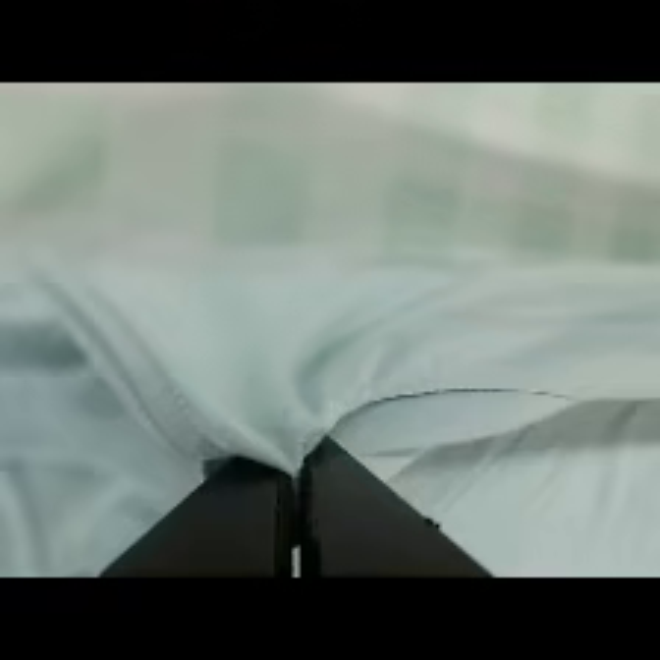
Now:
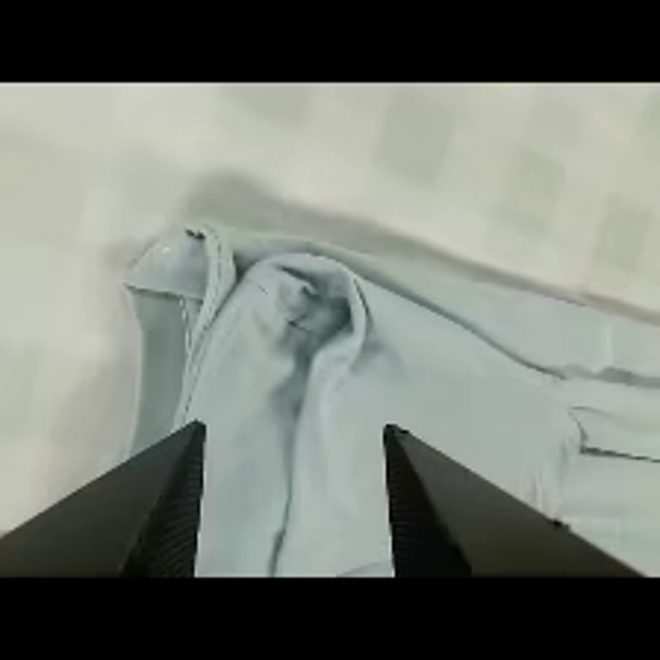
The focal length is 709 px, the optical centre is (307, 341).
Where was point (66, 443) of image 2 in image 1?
out of view
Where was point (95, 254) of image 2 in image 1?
out of view
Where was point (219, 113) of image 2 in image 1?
out of view
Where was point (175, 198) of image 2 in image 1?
out of view
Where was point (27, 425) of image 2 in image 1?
out of view
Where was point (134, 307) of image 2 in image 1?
out of view
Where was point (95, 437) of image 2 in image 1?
out of view
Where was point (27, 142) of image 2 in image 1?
out of view
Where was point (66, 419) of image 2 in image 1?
out of view
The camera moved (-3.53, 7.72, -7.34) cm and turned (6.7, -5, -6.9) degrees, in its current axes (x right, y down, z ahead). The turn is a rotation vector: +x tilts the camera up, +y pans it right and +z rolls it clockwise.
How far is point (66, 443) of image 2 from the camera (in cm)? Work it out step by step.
Match in image 1: out of view, so can't triangulate
Estimated depth ≈ 29.7 cm
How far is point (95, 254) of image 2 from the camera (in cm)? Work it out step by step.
Match in image 1: out of view, so can't triangulate
Estimated depth ≈ 28.7 cm
